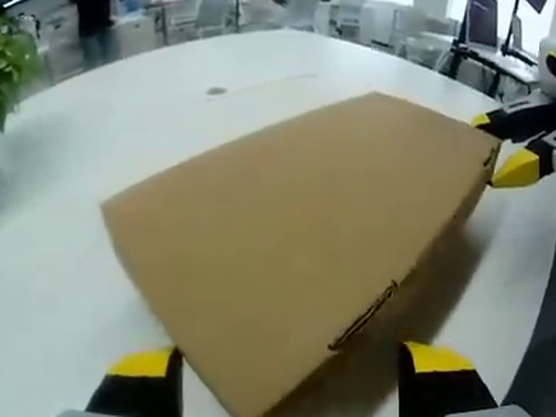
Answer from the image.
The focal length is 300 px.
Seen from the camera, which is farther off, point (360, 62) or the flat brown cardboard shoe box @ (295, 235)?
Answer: Point (360, 62) sits farther back.
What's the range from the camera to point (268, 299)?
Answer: Point (268, 299) sits about 10.4 cm away.
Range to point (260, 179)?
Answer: I'd estimate 15.8 cm.
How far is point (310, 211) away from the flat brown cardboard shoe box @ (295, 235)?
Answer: They're about 1.6 cm apart.
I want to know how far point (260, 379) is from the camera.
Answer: Approximately 8.8 cm.
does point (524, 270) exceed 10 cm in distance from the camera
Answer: Yes
